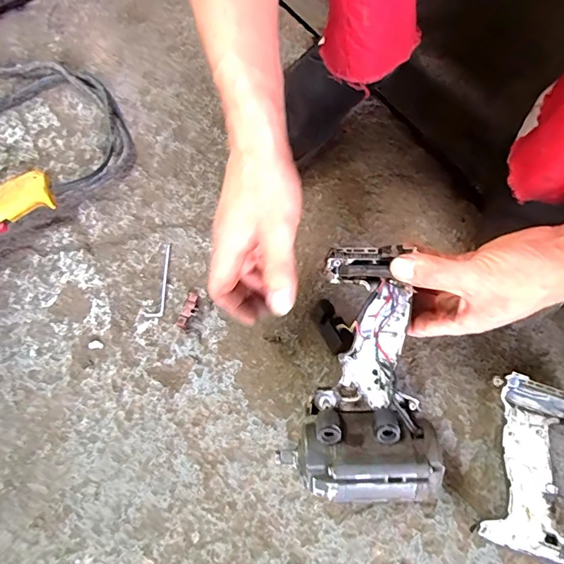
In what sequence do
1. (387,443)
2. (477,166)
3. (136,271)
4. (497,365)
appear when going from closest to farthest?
(387,443) < (497,365) < (136,271) < (477,166)

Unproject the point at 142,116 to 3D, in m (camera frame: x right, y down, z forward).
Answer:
(-0.181, -0.215, 0.555)

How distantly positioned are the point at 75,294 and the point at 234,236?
0.818 ft

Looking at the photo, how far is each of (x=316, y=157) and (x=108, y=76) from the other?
308mm

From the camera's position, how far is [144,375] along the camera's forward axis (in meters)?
0.445

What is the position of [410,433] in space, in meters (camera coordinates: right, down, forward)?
(0.107, 0.126, 0.357)

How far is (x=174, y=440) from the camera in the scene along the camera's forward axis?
421mm

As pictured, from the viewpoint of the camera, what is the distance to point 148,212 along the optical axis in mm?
507

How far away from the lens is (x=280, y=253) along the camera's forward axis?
0.320 metres

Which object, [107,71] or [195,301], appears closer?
[195,301]

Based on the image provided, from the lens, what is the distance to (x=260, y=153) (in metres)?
0.314

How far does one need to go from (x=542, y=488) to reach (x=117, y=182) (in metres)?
0.549

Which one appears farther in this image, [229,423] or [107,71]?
[107,71]

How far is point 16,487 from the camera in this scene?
41.3 centimetres

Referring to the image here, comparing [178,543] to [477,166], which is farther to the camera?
[477,166]

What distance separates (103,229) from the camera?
503 millimetres

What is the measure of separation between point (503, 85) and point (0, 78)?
682mm

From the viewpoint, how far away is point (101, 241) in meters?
0.499

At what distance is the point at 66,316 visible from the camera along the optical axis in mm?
472

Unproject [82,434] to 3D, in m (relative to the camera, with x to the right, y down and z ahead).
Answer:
(-0.200, 0.153, 0.429)

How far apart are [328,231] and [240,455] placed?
0.836 ft

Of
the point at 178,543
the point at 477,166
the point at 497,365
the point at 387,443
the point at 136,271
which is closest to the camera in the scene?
the point at 387,443

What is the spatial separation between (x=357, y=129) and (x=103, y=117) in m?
0.326
